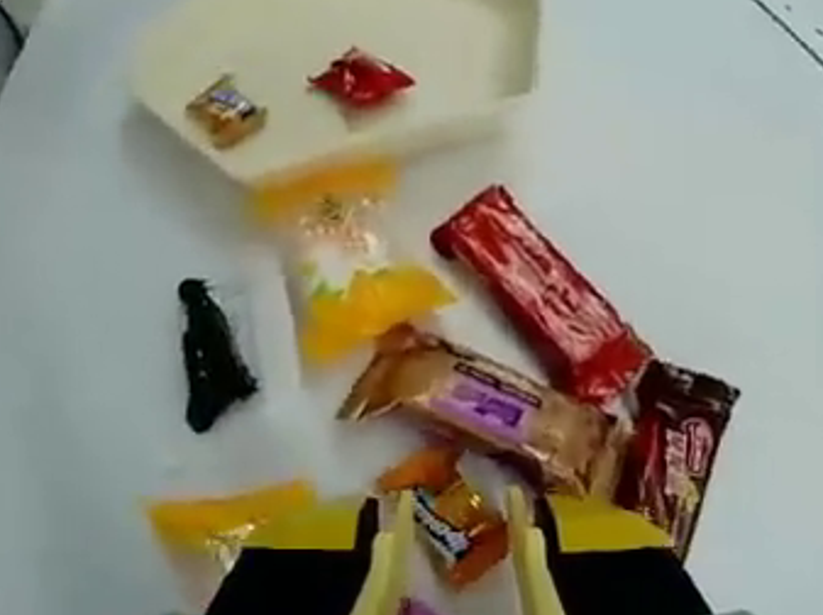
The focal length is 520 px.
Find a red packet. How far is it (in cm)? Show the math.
Position in the image: (575, 330)
Edge pixels: (464, 208), (623, 390)
Apparent size = sqrt((623 - 464)^2 + (390 - 208)^2) = 242 px
True size ≈ 8.2 cm
Depth = focal length * true size / apparent size = 520 * 8.2 / 242 = 17.6 cm
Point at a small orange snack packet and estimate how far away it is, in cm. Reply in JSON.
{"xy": [460, 530], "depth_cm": 13.6}
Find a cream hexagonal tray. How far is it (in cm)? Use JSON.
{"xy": [428, 1], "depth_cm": 26.8}
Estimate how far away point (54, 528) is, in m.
0.127
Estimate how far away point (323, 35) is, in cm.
25.0
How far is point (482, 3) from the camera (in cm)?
26.4
